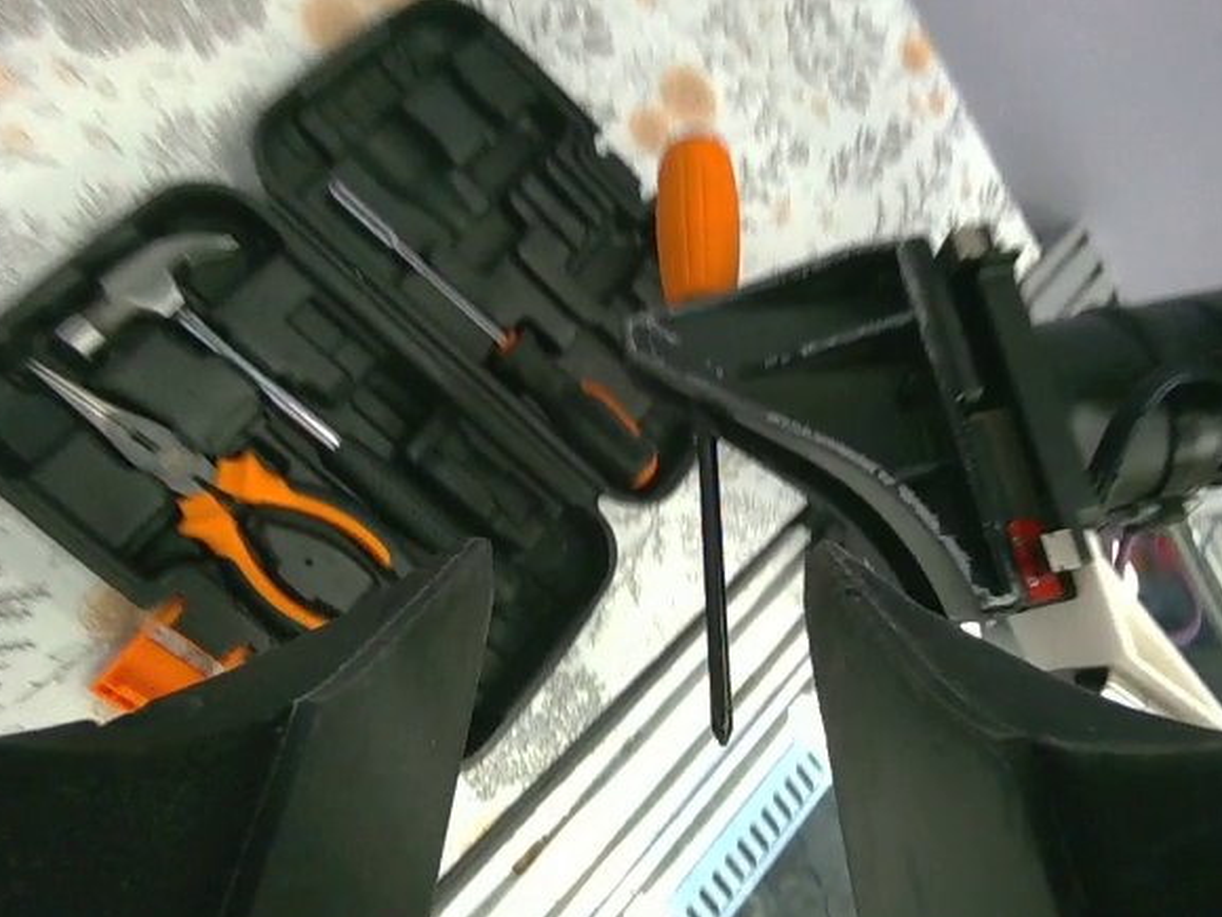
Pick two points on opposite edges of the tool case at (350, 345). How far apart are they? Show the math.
True size ≈ 24.5 cm
Endpoints: (165, 193), (614, 562)
Size in the image = sqrt((614 - 165)^2 + (562 - 193)^2) = 581 px
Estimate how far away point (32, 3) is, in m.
0.331
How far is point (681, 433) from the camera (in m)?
0.439
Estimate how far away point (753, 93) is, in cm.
52.9
